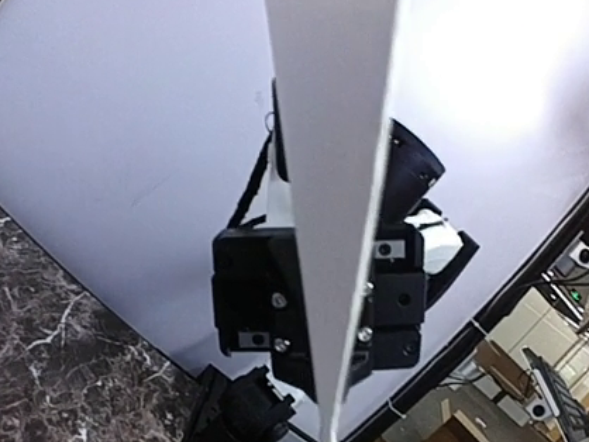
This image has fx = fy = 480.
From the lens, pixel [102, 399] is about 53 cm away.
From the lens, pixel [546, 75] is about 69 cm away.
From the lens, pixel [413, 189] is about 29 cm away.
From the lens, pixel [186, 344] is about 79 cm away.
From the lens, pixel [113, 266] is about 77 cm away.
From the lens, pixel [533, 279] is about 74 cm away.
